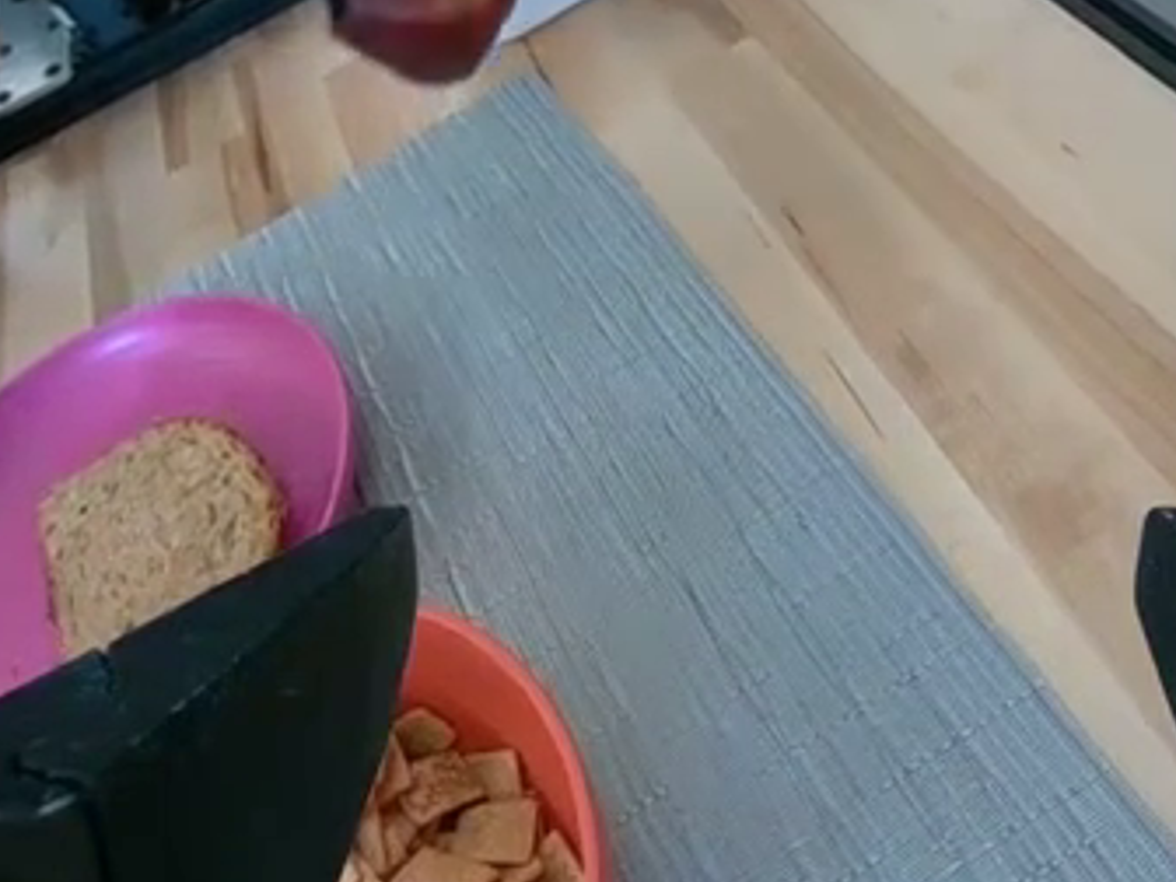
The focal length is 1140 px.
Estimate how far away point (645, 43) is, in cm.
49.7
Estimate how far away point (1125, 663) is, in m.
0.276
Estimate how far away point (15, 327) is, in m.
0.510
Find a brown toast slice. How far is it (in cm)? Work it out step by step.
Pixel: (166, 516)
Opposite edges: (52, 576), (265, 463)
Span in pixels = sqrt((265 - 52)**2 + (576 - 463)**2) = 241 px
True span ~ 8.0 cm
Distance = focal length * true span / span in pixels = 1140 * 8.0 / 241 = 37.8 cm
